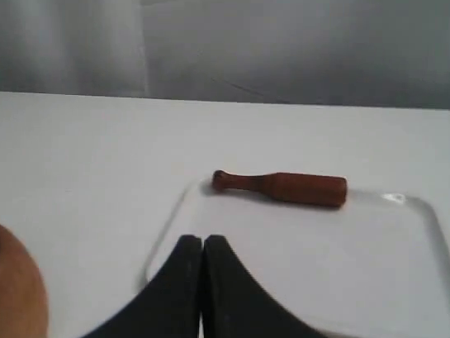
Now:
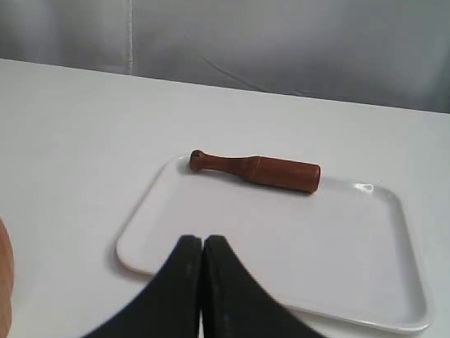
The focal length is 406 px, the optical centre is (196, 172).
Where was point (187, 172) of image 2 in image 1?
[211, 193]
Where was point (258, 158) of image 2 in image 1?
[280, 174]
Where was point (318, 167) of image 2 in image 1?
[344, 180]
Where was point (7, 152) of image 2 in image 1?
[31, 184]
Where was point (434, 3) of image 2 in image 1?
[449, 5]
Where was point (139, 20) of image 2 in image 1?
[151, 44]
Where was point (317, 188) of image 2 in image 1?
[345, 202]
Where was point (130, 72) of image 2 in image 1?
[146, 95]
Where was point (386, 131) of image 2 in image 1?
[410, 138]
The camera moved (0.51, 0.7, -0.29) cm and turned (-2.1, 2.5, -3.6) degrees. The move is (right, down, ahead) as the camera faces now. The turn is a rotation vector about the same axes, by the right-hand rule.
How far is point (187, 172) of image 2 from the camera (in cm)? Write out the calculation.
Same point in image 1: (211, 193)
Lens distortion: small
With the camera's turn undone = (211, 193) rotated by (2.1, -2.5, 3.6) degrees = (192, 178)
Disparity in y = 178 − 172 = 6 px, too small to triangulate
Depth by eye ≈ 48.2 cm
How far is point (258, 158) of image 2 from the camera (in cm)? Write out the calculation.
Same point in image 1: (280, 174)
Lens distortion: small
With the camera's turn undone = (280, 174) rotated by (2.1, -2.5, 3.6) degrees = (262, 164)
Disparity in y = 164 − 158 = 6 px, too small to triangulate
Depth by eye ≈ 45.8 cm
